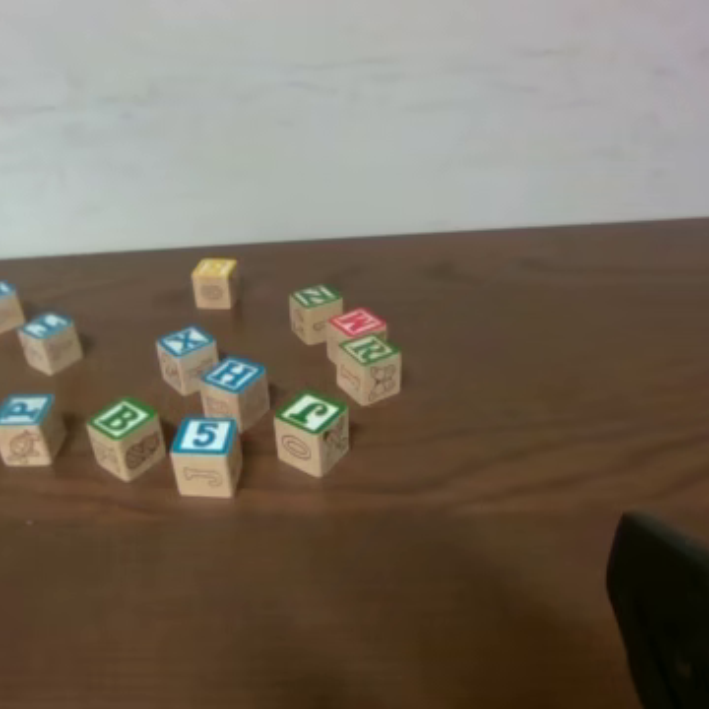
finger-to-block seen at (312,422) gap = 9.6 inches.
